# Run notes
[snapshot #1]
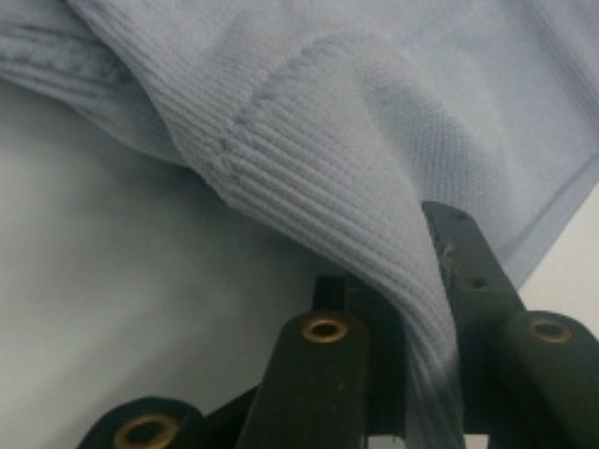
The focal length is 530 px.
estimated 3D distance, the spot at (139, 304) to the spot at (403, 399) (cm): 6.1
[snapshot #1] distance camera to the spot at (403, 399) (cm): 7.9
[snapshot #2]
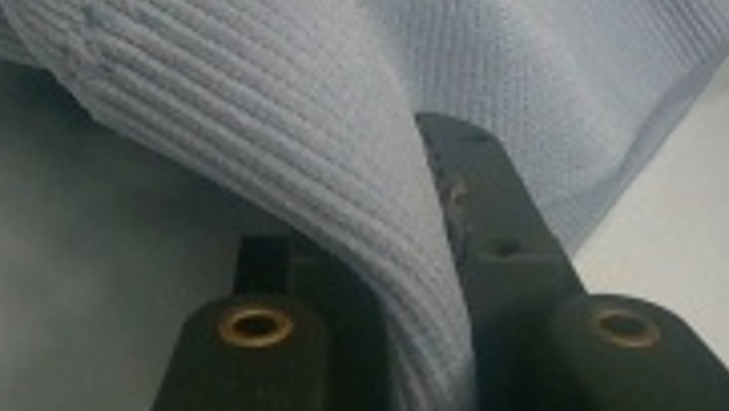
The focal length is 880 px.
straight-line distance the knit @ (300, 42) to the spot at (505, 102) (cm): 5.4
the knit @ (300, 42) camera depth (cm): 8.2
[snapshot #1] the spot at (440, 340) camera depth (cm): 7.6
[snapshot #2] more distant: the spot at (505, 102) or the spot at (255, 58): spot at (505, 102)
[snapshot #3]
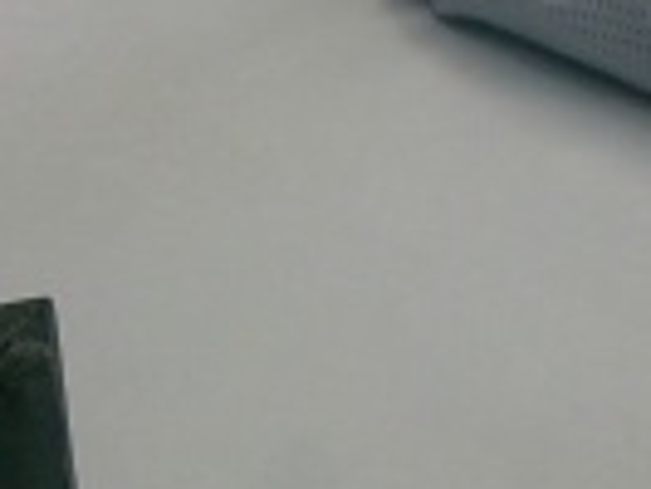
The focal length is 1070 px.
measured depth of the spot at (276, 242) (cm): 25.0
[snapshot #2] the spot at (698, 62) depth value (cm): 16.5
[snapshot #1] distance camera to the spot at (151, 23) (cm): 9.4
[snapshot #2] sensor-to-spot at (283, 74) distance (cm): 8.1
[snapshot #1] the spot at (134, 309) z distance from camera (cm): 11.3
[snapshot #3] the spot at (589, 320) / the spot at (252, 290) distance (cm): 7.4
